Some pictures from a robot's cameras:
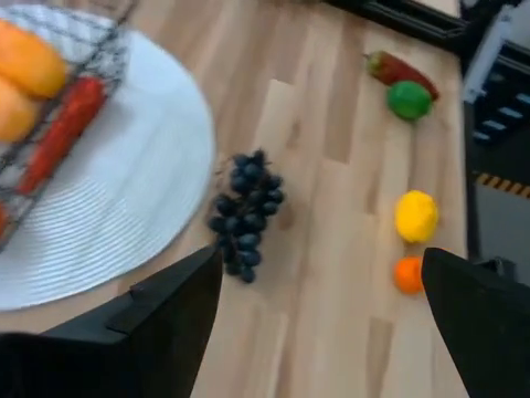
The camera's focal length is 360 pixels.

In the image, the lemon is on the right.
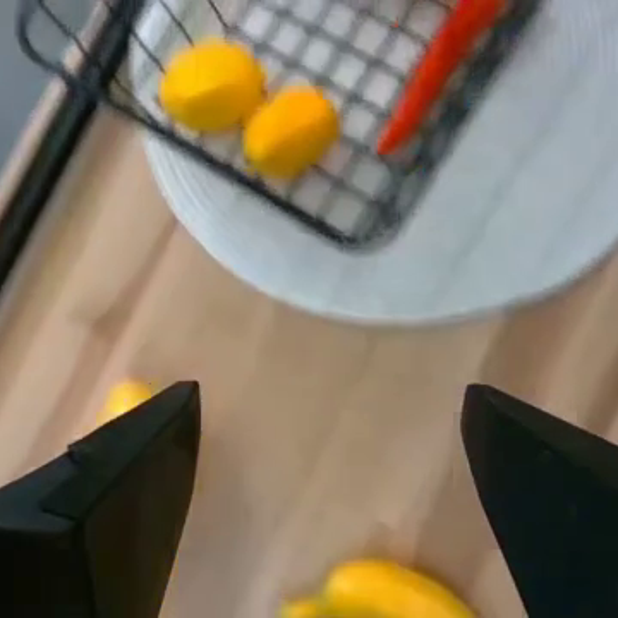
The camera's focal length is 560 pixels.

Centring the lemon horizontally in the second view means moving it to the right.
